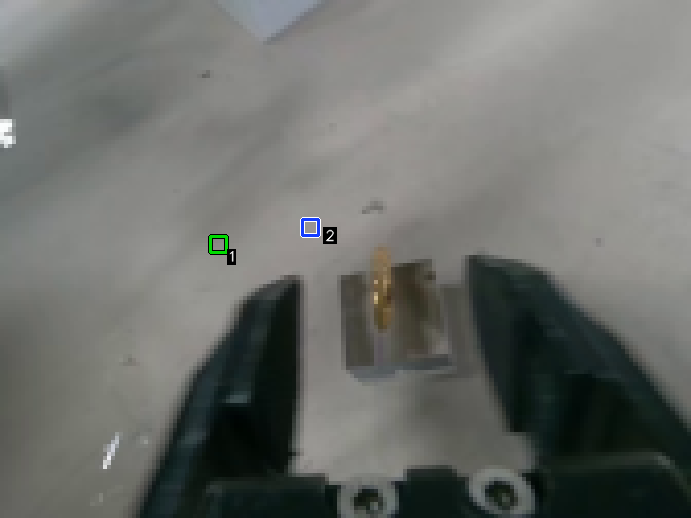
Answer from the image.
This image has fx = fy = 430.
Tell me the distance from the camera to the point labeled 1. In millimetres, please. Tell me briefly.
Close to 176 mm.
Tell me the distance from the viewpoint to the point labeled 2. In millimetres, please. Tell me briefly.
Roughly 168 mm.
